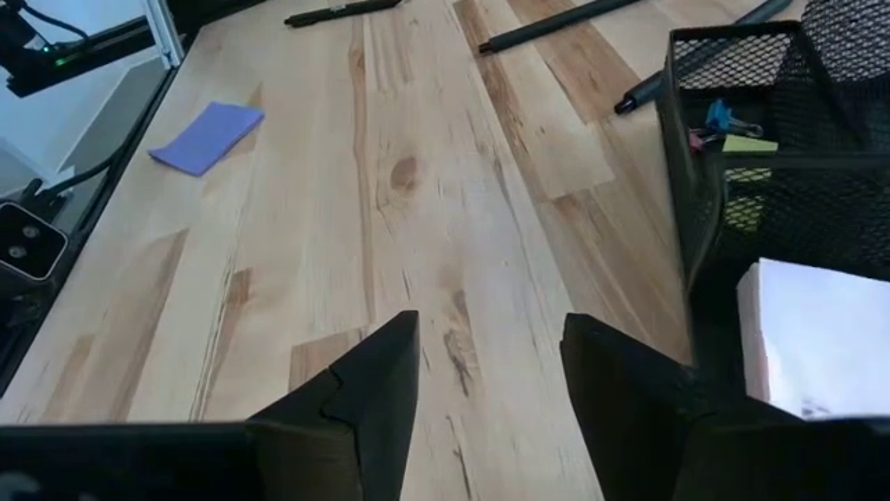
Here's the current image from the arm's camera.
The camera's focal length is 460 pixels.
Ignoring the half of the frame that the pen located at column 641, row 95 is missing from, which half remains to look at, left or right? right
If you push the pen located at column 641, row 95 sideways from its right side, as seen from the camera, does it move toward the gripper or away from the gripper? toward the gripper
